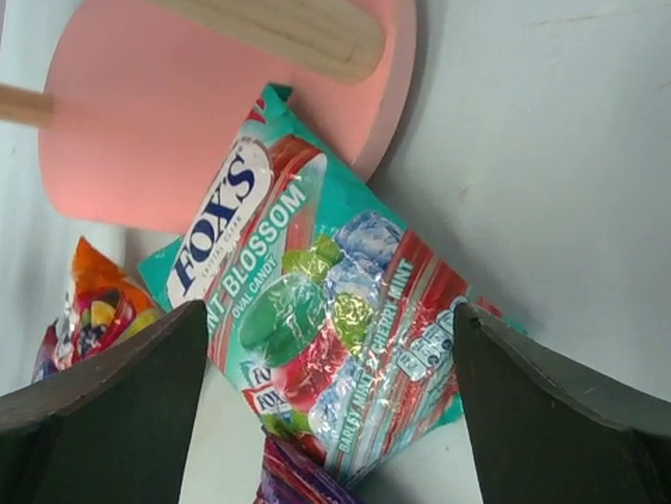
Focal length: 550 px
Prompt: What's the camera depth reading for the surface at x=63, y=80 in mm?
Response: It's about 456 mm away.

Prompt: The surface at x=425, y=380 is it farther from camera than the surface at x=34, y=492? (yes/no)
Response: yes

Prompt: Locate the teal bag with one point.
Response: x=313, y=303

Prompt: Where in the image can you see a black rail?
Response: I can't spot any black rail.

